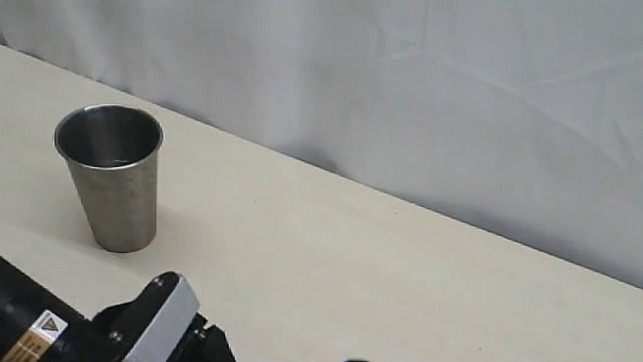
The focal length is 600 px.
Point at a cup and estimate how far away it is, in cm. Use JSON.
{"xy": [108, 144], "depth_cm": 58.1}
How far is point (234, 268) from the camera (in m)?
0.620
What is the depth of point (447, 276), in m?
0.658
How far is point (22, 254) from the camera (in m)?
0.588
